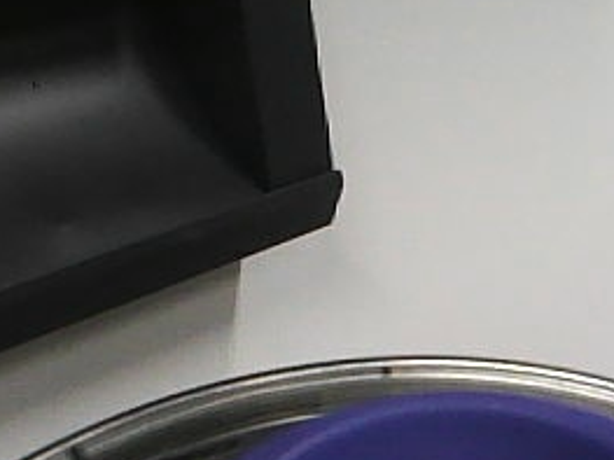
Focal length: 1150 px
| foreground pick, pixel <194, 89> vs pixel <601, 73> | pixel <194, 89> |
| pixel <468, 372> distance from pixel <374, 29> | 406 millimetres |
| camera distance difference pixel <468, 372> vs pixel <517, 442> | 70 millimetres |
